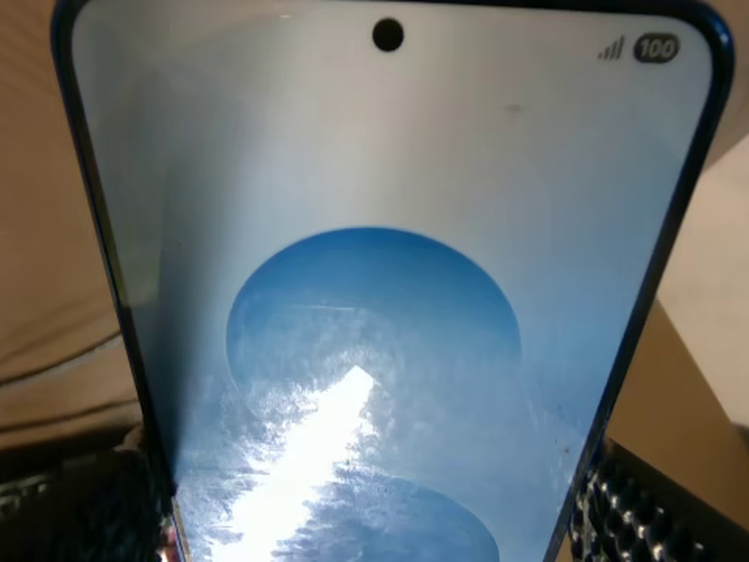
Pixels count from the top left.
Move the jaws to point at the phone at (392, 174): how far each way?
0.003 m right and 0.057 m up should do it.
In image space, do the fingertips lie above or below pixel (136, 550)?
The fingertips appear above pixel (136, 550) in the photo.
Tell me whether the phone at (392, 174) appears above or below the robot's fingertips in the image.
In the image, the phone at (392, 174) is above the robot's fingertips.
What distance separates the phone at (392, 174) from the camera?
The phone at (392, 174) sits about 0.062 m away.
